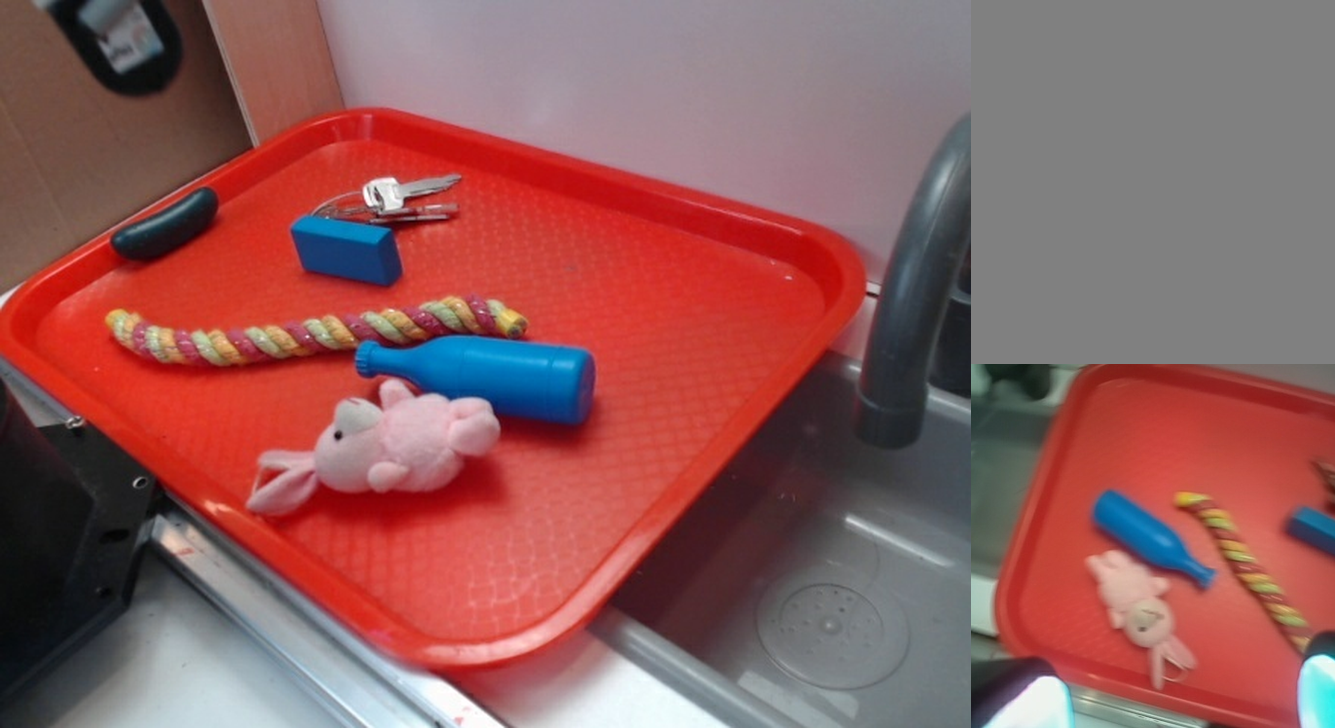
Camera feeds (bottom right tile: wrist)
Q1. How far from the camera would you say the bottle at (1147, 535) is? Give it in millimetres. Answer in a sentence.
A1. The camera sees the bottle at (1147, 535) at a depth of 240 mm.

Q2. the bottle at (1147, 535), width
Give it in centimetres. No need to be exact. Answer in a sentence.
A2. From the image, the width of the bottle at (1147, 535) is estimated at 3 cm.

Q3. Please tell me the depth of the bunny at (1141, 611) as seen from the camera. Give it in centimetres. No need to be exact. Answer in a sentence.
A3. The bunny at (1141, 611) has a depth from the camera of 23 cm.

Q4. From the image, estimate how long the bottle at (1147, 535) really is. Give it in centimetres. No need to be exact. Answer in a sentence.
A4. The physical length of the bottle at (1147, 535) comes to roughly 11 cm.

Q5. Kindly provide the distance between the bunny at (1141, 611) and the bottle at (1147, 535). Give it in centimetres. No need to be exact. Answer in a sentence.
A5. The distance separating the bunny at (1141, 611) and the bottle at (1147, 535) is roughly 6 cm.

